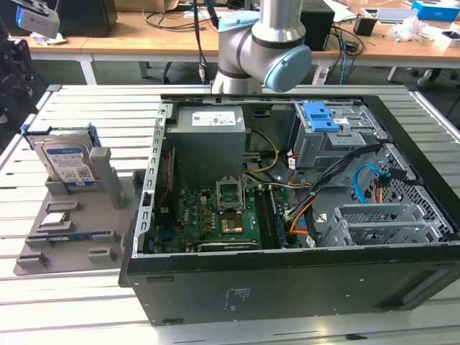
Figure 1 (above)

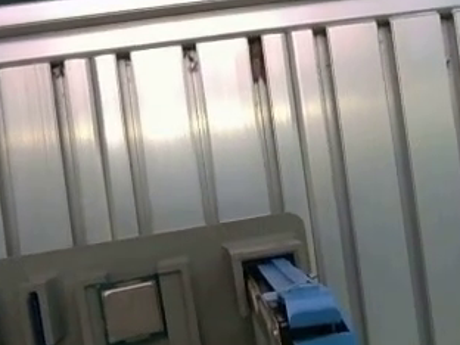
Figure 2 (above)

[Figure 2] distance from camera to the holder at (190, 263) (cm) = 34.2
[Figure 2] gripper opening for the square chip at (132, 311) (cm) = 3.1
